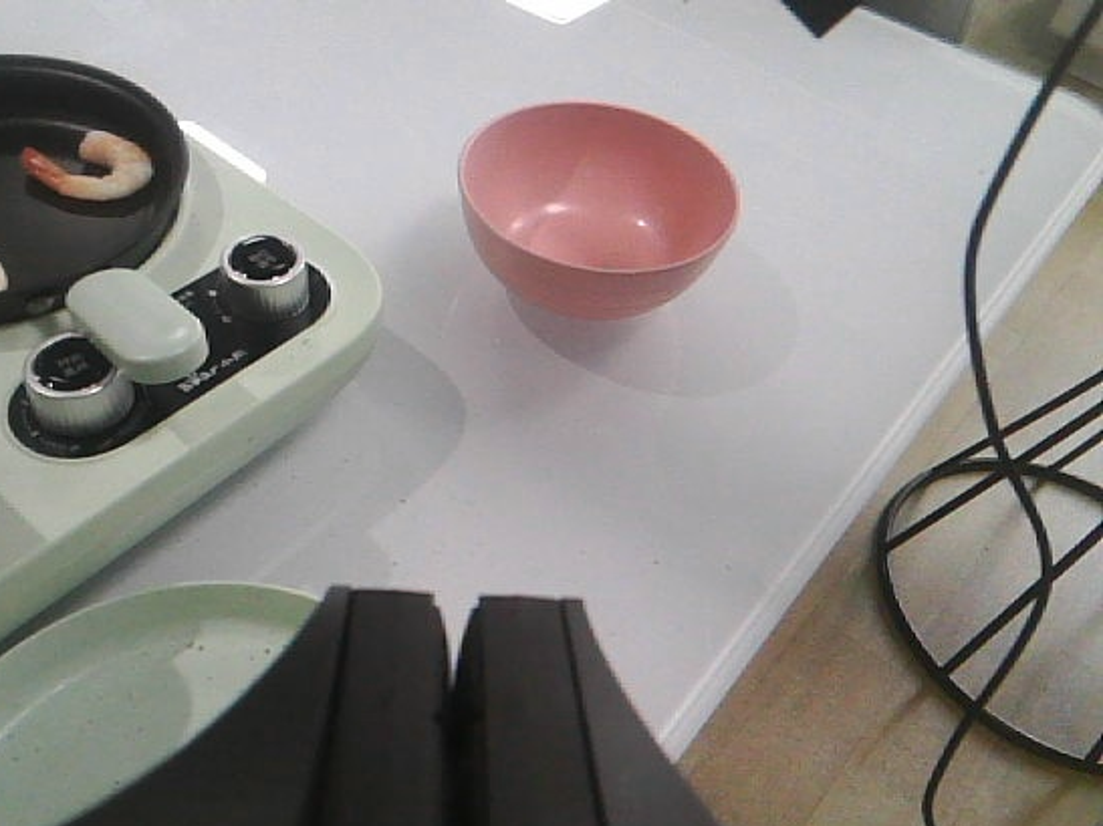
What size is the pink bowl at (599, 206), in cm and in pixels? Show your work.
Real size: about 12.9 cm
Edges: (464, 210), (737, 210)
Size in pixels = 737 - 464 = 273 px
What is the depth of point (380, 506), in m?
0.412
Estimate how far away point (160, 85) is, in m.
0.598
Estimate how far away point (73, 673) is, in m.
0.347
